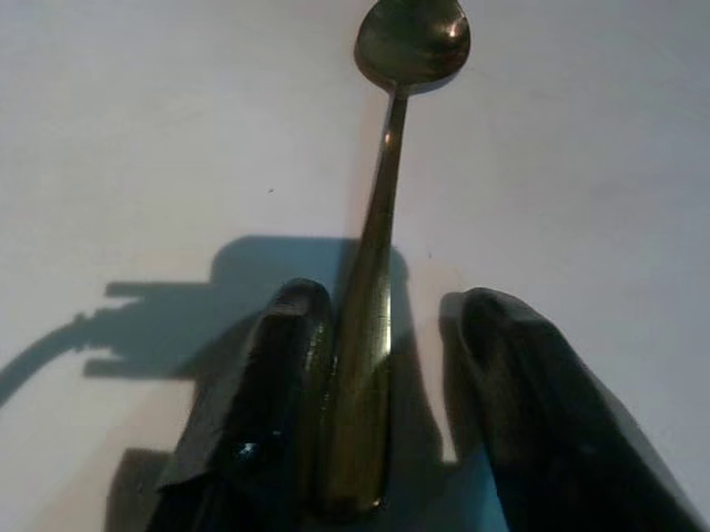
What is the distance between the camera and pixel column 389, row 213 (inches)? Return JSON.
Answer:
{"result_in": 4.7}
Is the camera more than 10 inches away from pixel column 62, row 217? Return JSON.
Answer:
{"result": false}
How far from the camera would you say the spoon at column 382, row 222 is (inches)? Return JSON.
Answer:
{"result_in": 4.6}
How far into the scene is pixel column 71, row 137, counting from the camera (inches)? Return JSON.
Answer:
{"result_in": 5.4}
